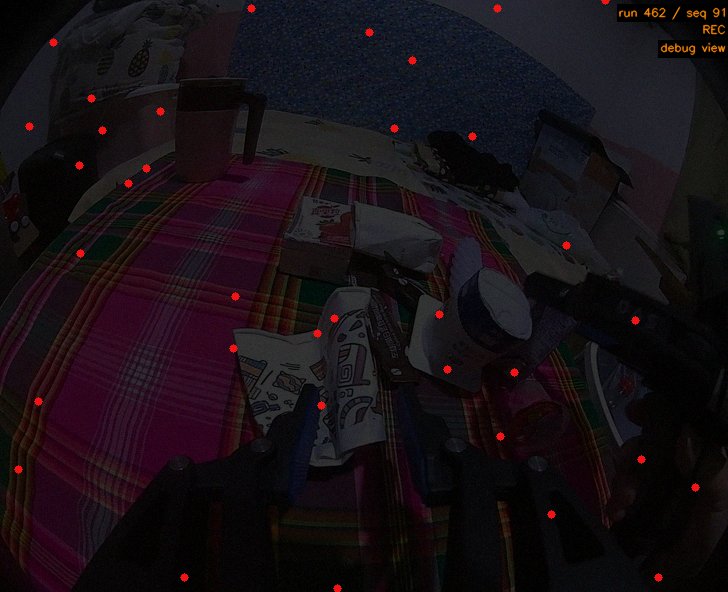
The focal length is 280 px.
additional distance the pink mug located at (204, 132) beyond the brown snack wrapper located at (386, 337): 1.9 in
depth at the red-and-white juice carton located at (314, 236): 7.7 in
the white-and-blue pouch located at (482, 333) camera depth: 5.5 in
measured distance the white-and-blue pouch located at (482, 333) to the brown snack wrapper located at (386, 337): 2.4 in
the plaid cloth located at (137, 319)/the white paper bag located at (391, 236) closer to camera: The plaid cloth
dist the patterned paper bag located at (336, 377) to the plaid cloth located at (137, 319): 5.3 in
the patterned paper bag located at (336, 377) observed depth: 5.0 in
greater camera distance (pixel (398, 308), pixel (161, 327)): Pixel (398, 308)
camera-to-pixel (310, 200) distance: 8.8 in
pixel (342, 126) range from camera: 41.8 in
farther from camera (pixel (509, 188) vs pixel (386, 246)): Pixel (509, 188)
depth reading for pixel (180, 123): 8.3 in
